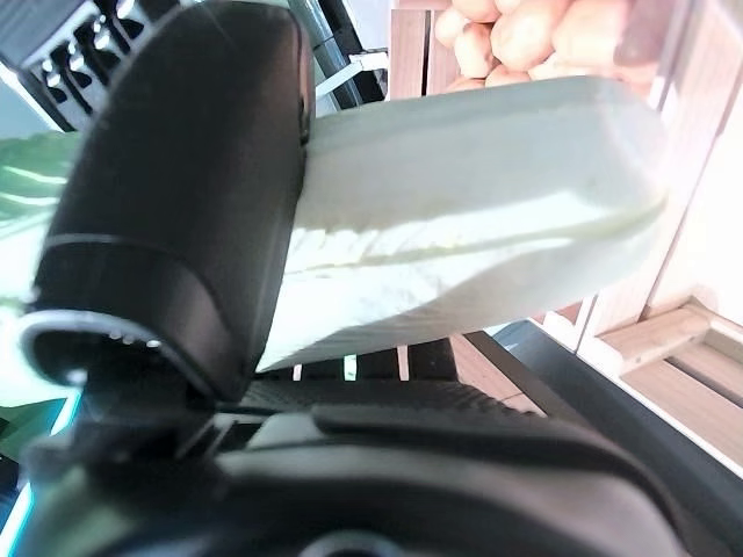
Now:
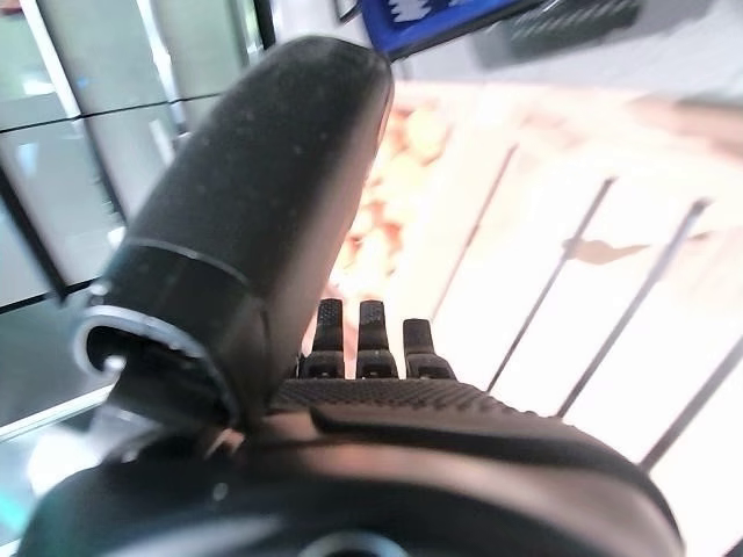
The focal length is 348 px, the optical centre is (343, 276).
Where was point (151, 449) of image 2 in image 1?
on the gripper
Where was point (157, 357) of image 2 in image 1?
on the gripper
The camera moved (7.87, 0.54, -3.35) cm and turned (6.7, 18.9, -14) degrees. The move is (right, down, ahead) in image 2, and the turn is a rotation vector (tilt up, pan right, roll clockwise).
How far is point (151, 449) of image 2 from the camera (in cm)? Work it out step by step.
In image 1: it moves with the camera, so can't triangulate
Depth by eye ≈ 4.7 cm
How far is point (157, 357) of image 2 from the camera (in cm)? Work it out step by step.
In image 1: it moves with the camera, so can't triangulate
Depth by eye ≈ 5.1 cm
